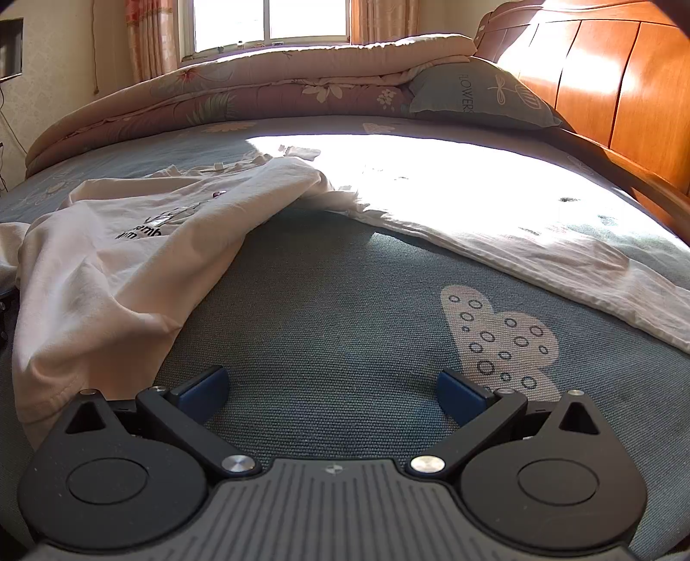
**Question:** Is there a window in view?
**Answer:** Yes, at the back.

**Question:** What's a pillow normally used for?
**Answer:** It supports your head while you sleep or rest.

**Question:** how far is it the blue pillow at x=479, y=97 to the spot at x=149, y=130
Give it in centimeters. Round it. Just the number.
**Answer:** 101

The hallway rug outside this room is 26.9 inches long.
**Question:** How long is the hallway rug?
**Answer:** 26.9 inches

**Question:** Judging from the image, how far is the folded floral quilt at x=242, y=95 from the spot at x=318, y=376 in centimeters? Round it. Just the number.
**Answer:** 96

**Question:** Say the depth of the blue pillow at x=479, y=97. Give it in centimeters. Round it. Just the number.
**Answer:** 66

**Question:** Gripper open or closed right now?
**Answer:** It's open.

